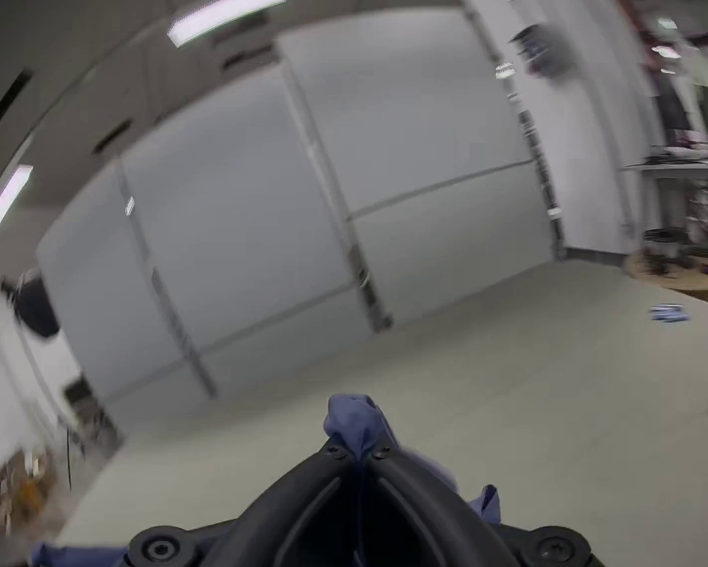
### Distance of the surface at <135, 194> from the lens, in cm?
119.4 centimeters

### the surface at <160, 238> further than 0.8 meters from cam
yes

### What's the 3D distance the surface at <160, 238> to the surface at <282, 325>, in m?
0.805 meters

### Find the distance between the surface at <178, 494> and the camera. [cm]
47.8 centimeters

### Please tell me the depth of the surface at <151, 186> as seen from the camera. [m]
1.203 meters

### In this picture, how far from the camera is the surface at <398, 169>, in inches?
52.3 inches

